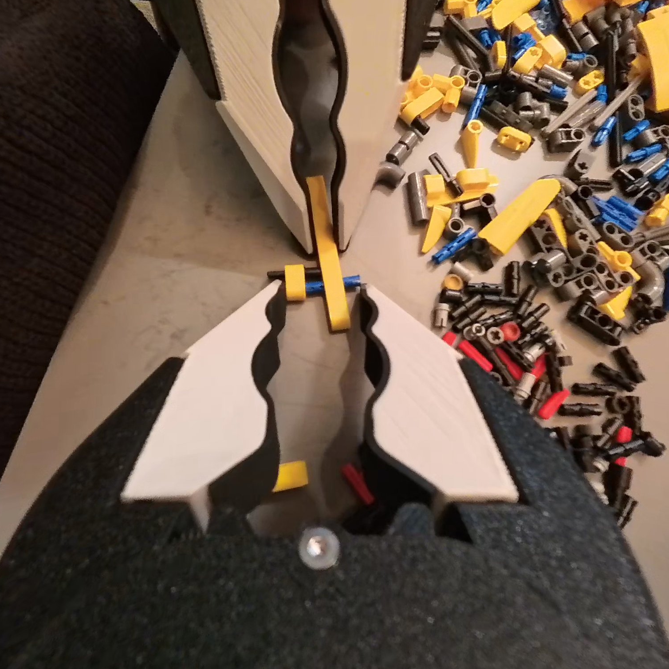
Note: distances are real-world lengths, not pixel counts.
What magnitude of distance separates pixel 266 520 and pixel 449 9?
10.33 inches

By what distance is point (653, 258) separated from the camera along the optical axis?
0.163 m

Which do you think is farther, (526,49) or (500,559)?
(526,49)

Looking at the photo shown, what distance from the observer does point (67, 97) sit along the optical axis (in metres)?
0.131

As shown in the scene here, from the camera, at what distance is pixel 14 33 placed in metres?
0.122

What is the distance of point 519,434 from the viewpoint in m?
0.076

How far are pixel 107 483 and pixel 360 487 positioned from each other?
9.4 centimetres

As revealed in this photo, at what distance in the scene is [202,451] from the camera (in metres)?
0.071

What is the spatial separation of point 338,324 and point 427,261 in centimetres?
5.2

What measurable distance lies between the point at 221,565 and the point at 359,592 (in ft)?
0.064

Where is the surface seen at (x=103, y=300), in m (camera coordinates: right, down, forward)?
(-0.097, -0.015, 0.147)

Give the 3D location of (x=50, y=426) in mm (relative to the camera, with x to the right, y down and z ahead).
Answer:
(-109, 35, 137)

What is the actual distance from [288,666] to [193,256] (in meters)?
0.145

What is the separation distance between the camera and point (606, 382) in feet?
0.515

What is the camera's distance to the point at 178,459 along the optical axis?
6.9cm

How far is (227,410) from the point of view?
0.080 metres

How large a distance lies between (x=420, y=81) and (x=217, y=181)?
0.112m

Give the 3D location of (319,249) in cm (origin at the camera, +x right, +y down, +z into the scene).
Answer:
(-0.7, -3.7, 15.3)

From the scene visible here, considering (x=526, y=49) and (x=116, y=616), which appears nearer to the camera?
(x=116, y=616)

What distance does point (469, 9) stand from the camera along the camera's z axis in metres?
0.183
